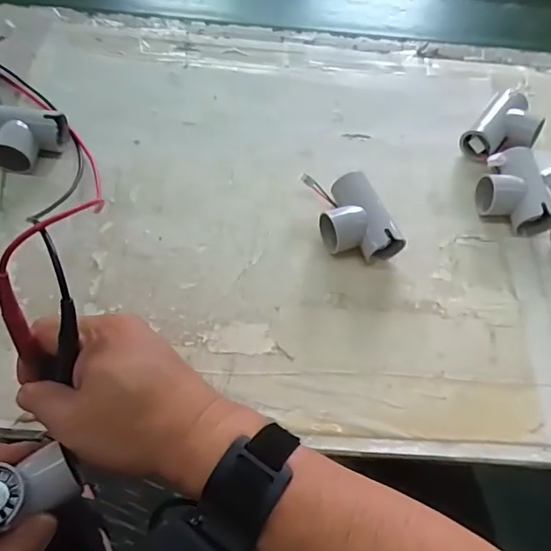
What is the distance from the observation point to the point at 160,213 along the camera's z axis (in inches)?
16.90

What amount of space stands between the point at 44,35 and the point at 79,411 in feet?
1.336

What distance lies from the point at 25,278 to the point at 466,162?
1.312 feet

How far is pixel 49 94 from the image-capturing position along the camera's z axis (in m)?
0.475

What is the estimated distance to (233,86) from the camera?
510mm

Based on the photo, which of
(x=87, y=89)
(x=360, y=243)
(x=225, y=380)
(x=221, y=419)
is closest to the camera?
(x=221, y=419)

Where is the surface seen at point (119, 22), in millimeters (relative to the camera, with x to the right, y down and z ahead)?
(-169, -273, 541)

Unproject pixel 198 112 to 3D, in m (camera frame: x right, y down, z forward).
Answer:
(-0.076, -0.160, 0.494)

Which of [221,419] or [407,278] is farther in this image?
[407,278]

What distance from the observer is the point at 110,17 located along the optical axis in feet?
1.788

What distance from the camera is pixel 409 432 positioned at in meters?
0.364

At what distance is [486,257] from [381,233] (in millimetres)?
103

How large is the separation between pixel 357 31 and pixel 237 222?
0.301m

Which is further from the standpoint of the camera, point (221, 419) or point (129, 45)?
point (129, 45)

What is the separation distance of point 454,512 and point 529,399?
0.720ft

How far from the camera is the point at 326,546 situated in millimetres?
237

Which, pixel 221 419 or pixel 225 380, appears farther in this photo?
pixel 225 380

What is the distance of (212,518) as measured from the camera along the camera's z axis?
0.264m

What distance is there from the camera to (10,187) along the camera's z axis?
43.3 centimetres

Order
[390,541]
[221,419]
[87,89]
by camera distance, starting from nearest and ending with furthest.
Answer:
[390,541]
[221,419]
[87,89]

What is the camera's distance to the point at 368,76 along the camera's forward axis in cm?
52.9

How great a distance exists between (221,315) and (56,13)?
391 mm

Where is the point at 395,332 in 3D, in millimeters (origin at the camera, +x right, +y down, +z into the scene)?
(93, 44, 396)
